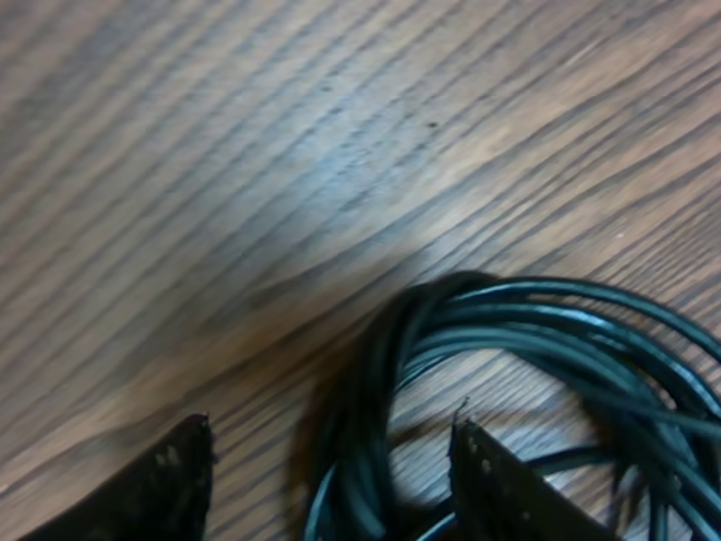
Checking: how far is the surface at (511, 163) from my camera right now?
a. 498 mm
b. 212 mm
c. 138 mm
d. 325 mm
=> c.
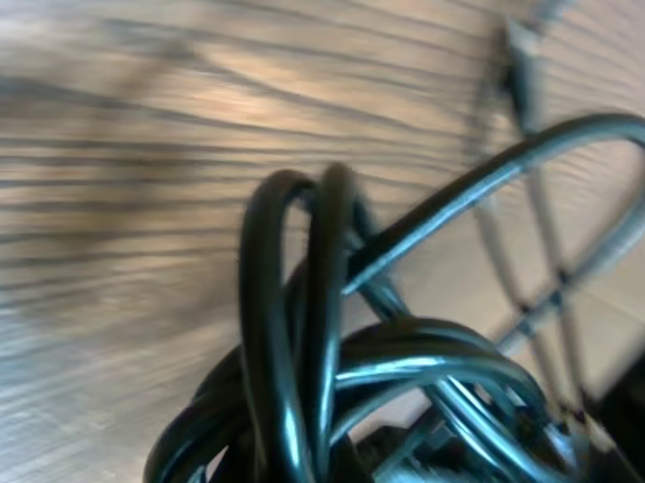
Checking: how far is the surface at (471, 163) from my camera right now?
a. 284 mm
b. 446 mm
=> a.
